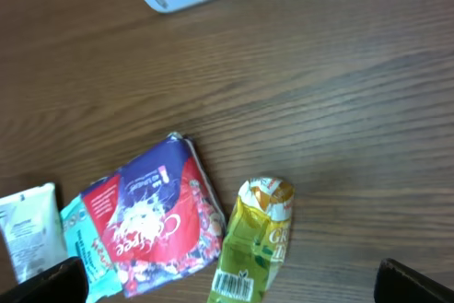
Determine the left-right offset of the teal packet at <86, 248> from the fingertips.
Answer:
Probably 16.1 cm left.
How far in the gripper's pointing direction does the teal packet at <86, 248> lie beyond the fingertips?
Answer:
Roughly 19.1 cm ahead of the tips.
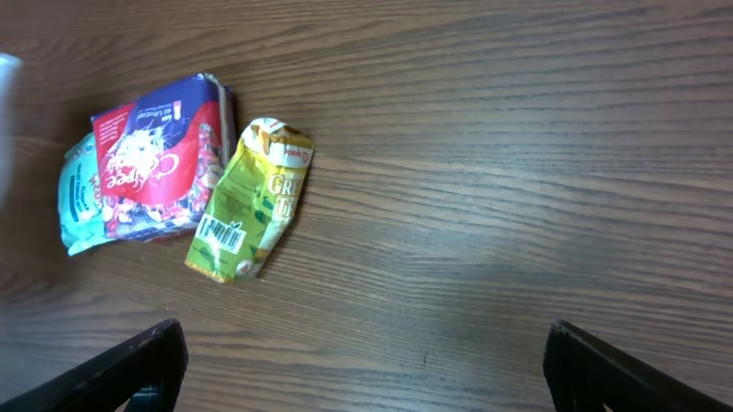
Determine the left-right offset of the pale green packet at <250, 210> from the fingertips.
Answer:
Probably 9.1 cm left.
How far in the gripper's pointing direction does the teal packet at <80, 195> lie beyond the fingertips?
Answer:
Roughly 25.9 cm ahead of the tips.
